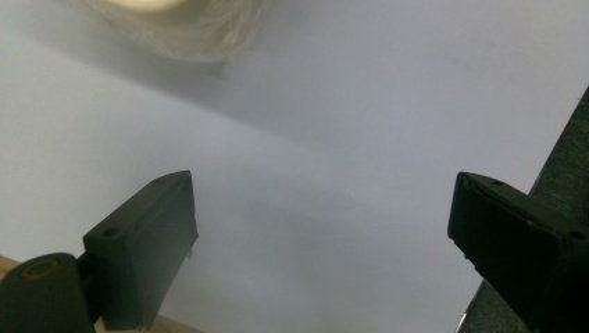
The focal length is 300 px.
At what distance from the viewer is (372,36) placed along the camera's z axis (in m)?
0.274

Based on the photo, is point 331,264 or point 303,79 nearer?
point 303,79

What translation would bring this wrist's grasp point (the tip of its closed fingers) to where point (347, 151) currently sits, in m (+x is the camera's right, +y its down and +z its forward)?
(0.042, -0.020, 0.173)

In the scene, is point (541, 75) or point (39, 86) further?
point (541, 75)

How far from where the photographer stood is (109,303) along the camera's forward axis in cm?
6.3

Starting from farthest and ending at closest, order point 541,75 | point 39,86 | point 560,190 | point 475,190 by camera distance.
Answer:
1. point 560,190
2. point 541,75
3. point 39,86
4. point 475,190

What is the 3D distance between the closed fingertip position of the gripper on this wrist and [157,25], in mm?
102

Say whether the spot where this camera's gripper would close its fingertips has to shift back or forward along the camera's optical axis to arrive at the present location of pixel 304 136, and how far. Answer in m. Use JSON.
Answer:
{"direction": "forward", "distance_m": 0.169}

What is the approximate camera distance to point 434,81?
28.2 cm

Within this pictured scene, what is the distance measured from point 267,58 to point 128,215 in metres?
0.231

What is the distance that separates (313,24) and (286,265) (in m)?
0.228

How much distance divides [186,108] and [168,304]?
0.627 feet

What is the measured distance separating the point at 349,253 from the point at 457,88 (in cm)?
18.9

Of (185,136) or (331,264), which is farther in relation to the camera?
(331,264)

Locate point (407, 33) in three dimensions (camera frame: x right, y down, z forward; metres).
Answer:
(0.104, -0.121, 0.275)

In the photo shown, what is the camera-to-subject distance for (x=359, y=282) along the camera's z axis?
0.993 ft

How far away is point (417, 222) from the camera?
298 millimetres

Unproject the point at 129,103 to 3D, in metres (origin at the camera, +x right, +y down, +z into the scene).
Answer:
(-0.147, -0.056, 0.269)

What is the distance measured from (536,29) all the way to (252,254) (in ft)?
1.126

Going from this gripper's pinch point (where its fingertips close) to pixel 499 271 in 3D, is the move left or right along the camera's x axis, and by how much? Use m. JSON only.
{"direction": "right", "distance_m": 0.044}

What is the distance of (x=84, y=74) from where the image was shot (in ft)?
0.865

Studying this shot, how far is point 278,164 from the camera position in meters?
0.283

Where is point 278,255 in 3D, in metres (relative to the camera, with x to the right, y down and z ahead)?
(-0.015, 0.088, 0.294)

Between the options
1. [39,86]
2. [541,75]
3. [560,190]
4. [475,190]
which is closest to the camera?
[475,190]

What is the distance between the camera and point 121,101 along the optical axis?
268 mm

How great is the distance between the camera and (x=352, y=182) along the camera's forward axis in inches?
11.40

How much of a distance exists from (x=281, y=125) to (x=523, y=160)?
0.241 meters
